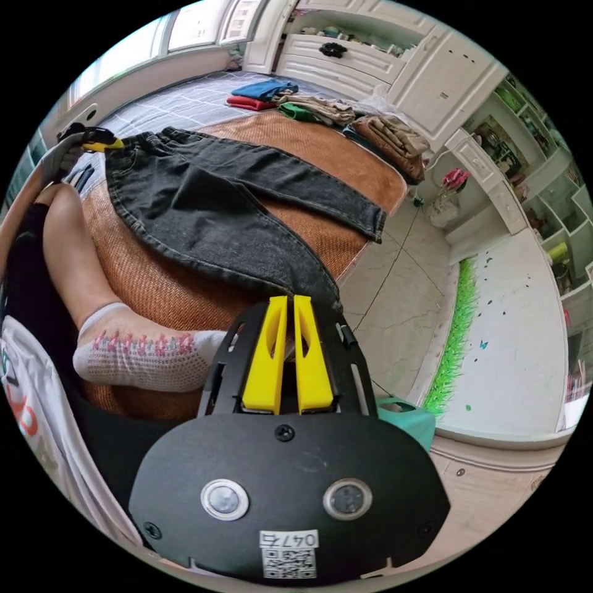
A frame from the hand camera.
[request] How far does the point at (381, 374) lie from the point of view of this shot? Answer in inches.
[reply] 36.3
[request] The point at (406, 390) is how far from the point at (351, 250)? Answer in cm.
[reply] 108.3
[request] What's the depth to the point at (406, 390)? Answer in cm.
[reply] 93.2
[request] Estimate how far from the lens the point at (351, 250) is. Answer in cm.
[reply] 37.3
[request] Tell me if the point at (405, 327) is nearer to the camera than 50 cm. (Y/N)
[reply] N
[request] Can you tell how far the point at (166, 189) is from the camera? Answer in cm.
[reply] 25.0
